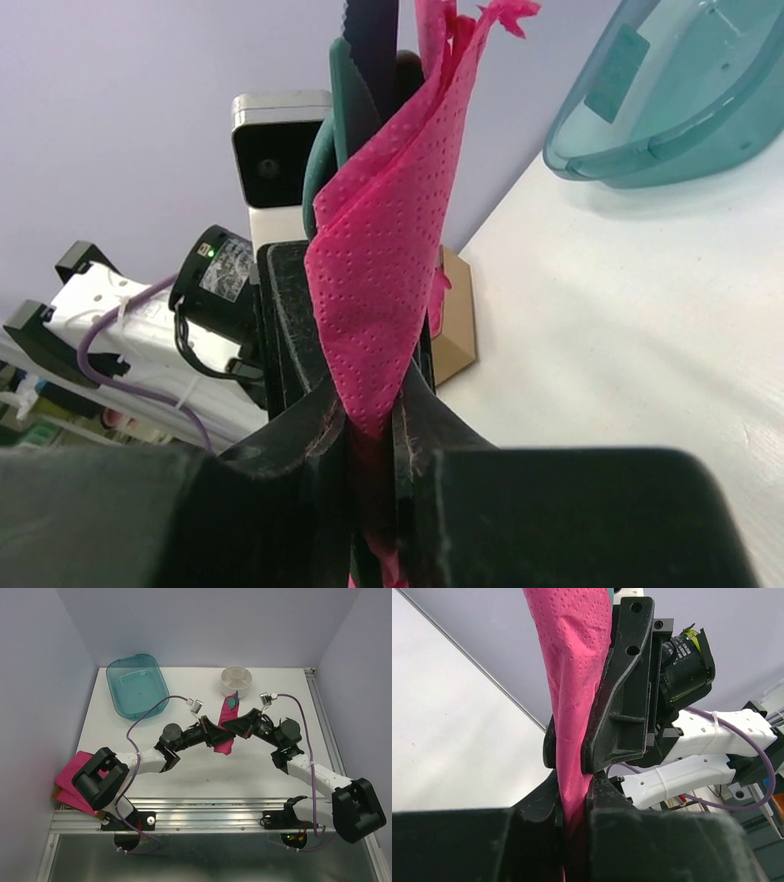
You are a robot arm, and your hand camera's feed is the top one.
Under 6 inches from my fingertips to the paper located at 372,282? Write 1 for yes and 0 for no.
1
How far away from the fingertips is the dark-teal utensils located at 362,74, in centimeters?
About 8.8 centimeters.
